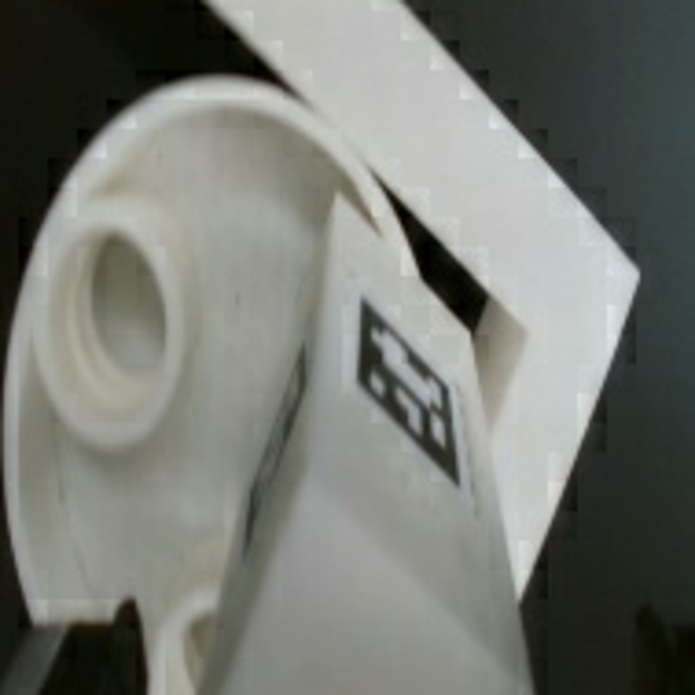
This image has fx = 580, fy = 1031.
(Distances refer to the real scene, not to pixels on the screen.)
Input: Distance between the spot at pixel (x=593, y=211) and the spot at pixel (x=630, y=520) please
Reply in plain English.
Output: approx 2.2 in
Input: The spot at pixel (x=27, y=156) farther than the spot at pixel (x=479, y=619) by? Reply in plain English.
Output: Around 2.9 in deeper.
Input: Looking at this photo, what's the depth of the spot at pixel (x=284, y=178)? Reply in plain English.
Output: Around 5.9 in.
Input: For this image, determine the depth of the spot at pixel (x=284, y=16). Reply in plain English.
Output: Depth: 4.9 in.
Input: Say the depth of the spot at pixel (x=196, y=454). Reply in plain English.
Output: I'd say 6.2 in.
Input: Say how far the spot at pixel (x=196, y=454) is from the spot at pixel (x=27, y=156). Reply in plain English.
Output: Approximately 2.4 in.
